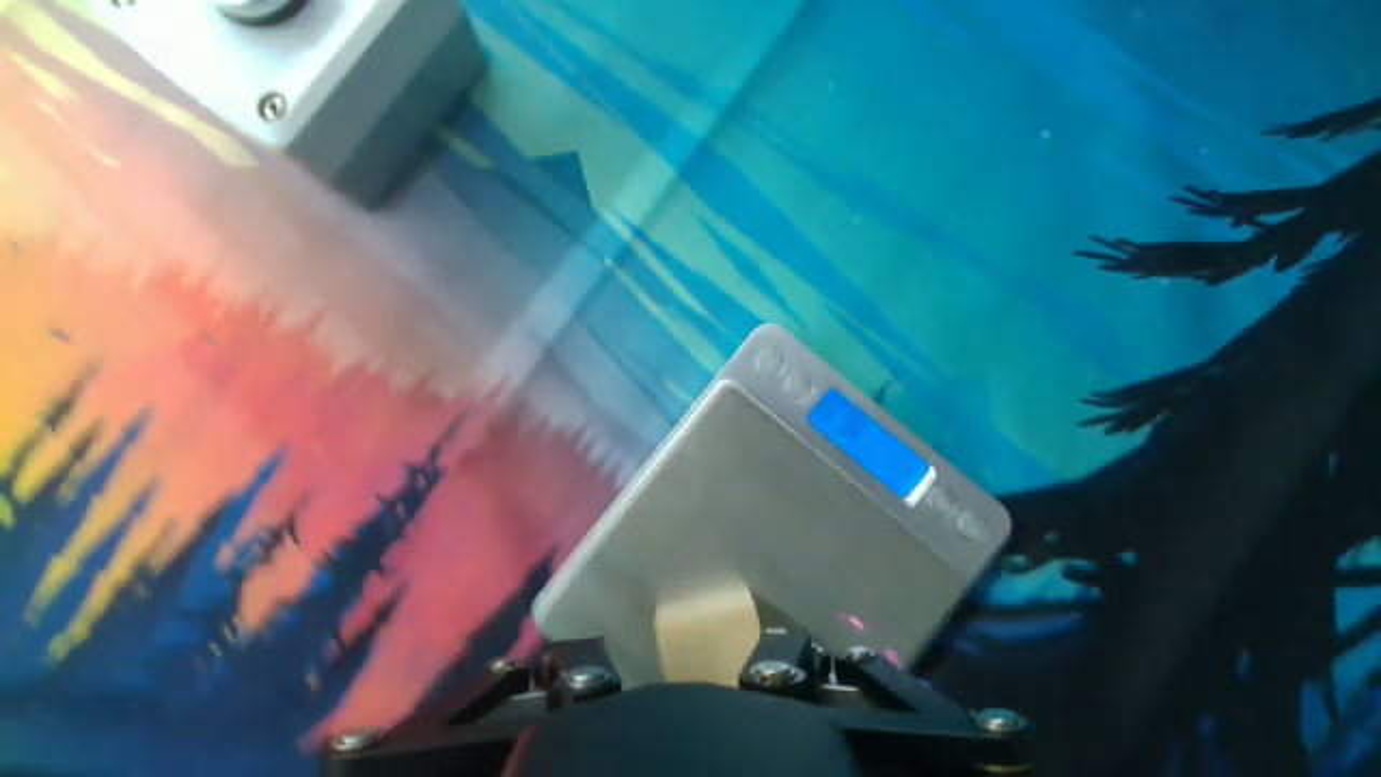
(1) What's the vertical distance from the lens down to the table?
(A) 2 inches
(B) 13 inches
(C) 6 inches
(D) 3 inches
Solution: (B) 13 inches
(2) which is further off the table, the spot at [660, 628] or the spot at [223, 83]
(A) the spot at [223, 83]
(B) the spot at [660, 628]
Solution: (A) the spot at [223, 83]
